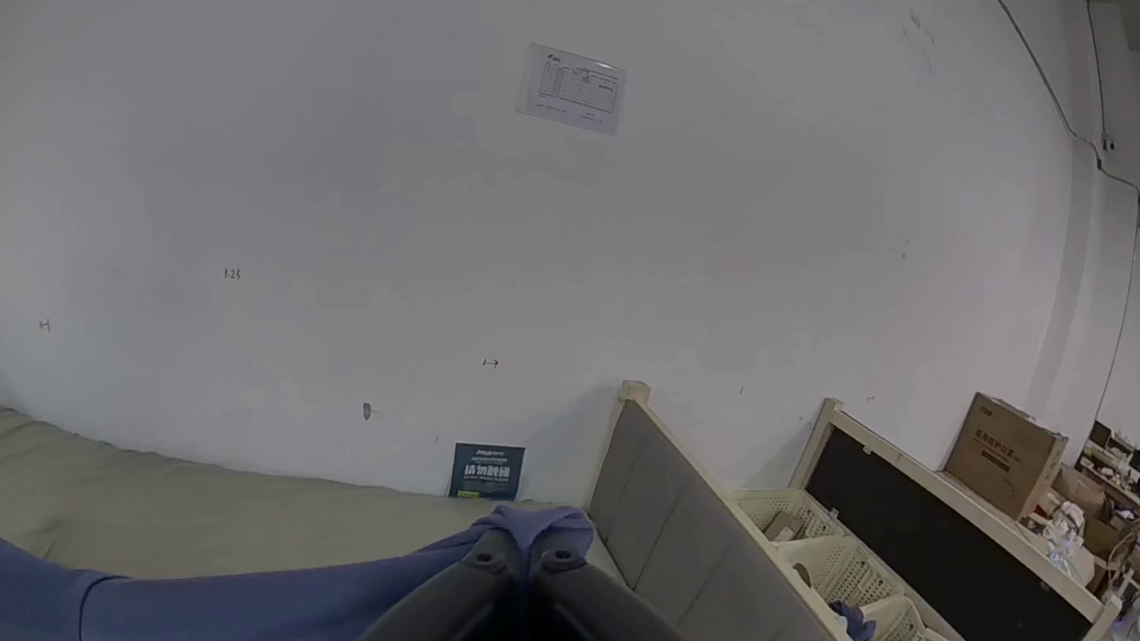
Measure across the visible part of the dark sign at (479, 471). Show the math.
Real size ≈ 17.6 cm
Endpoints: (451, 469), (520, 474)
Size in pixels = √((520 − 451)² + (474 − 469)²) = 69 px
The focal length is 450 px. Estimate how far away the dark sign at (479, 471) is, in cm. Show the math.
Distance = focal length × real size / size in pixels = 450 × 17.6 / 69 = 114.8 cm
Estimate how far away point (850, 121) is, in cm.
101.2
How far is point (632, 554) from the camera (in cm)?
82.8
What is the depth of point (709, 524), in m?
0.640
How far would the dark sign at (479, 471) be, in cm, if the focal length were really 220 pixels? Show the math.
Distance = focal length × real size / size in pixels = 220 × 17.6 / 69 = 56.1 cm
